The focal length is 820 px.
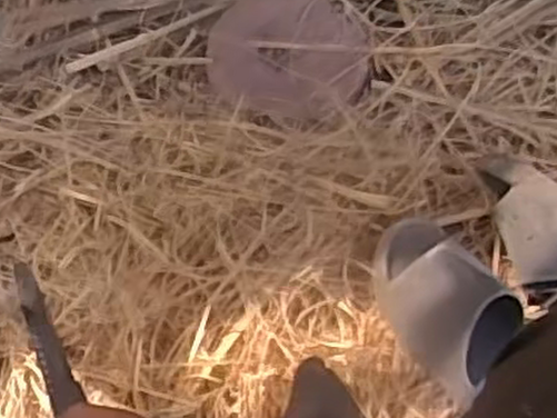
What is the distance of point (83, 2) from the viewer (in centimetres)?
113.5

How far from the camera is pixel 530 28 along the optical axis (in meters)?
1.176

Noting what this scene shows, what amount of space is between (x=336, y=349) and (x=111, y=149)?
372 millimetres

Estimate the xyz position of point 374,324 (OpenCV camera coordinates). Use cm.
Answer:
(10.4, 12.4, 94.0)

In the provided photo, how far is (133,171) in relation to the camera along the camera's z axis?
3.290ft

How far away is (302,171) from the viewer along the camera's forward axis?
980mm

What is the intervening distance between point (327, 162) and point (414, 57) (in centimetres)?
21.9

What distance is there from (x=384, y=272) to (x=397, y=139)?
18.6cm

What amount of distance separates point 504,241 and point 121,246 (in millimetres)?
443

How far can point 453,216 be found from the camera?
1.008 metres

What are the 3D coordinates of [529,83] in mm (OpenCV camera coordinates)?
(338, -171, 1123)

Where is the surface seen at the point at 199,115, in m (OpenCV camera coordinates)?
(-0.104, -0.123, 1.059)

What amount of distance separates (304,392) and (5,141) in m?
0.495

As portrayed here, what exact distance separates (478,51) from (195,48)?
0.392 m

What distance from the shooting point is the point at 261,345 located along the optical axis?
88.2 centimetres

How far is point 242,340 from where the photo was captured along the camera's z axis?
0.881 m

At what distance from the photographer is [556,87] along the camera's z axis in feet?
3.675

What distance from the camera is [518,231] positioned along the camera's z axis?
2.988 ft
